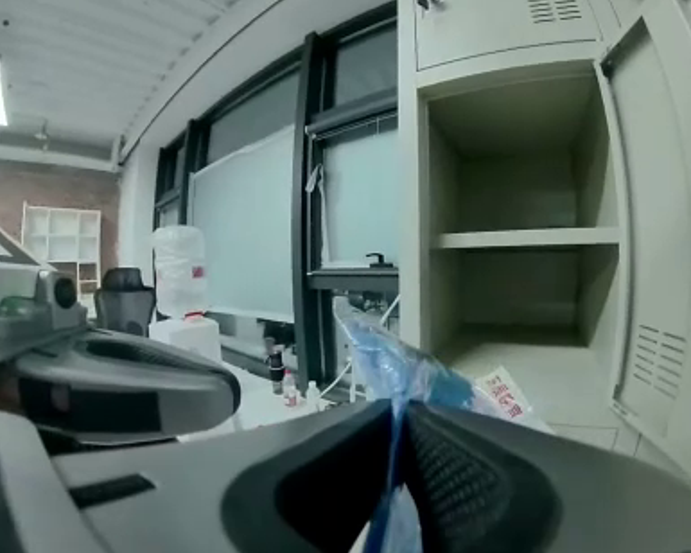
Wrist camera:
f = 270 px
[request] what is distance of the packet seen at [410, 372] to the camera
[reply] 113 millimetres
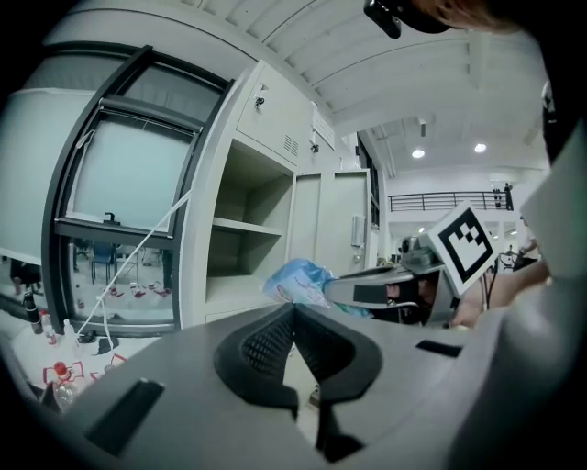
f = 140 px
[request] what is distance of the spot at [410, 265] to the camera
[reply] 126 millimetres
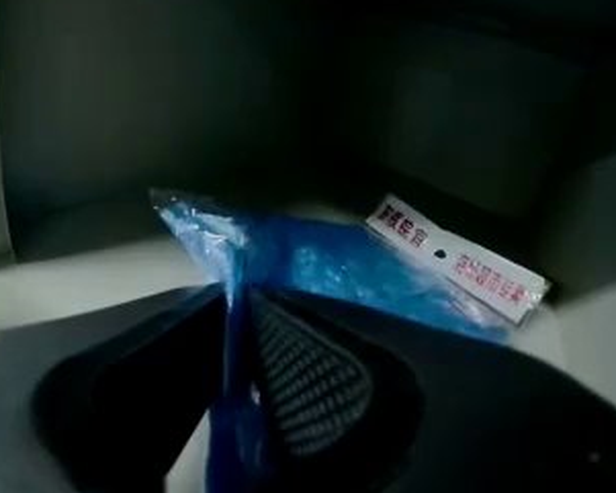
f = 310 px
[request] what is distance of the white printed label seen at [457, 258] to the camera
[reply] 200 millimetres
